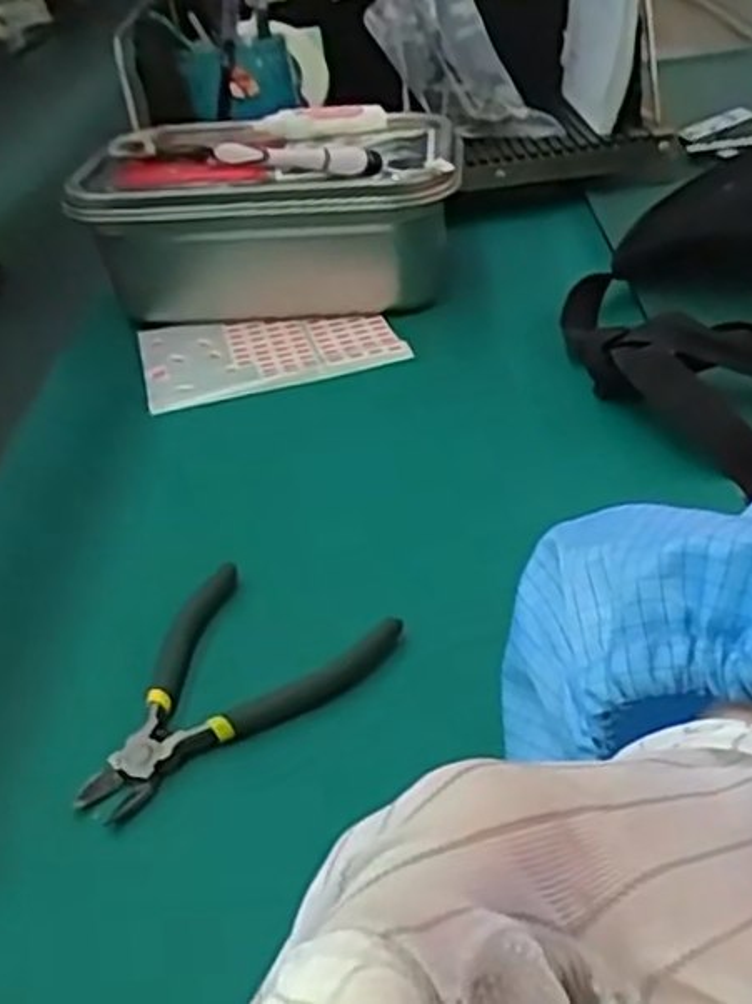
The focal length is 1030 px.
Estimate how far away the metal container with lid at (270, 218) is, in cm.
68.3
